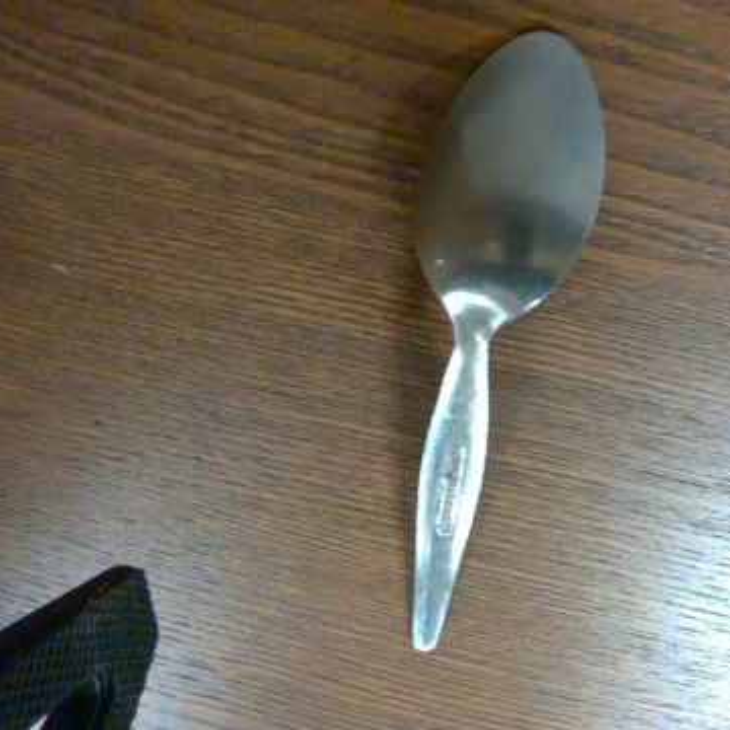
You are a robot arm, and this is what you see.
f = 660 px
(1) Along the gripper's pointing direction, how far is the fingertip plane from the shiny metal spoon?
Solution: Depth-wise, along the approach, the shiny metal spoon lies in front of the fingers by 32 mm.
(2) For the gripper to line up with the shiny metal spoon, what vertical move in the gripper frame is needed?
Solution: Relative to where the jaws point in the wrist view, the shiny metal spoon is 56 mm up.
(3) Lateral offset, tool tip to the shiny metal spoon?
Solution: The lateral shift required before the jaws line up with the shiny metal spoon is 10 mm to the right.
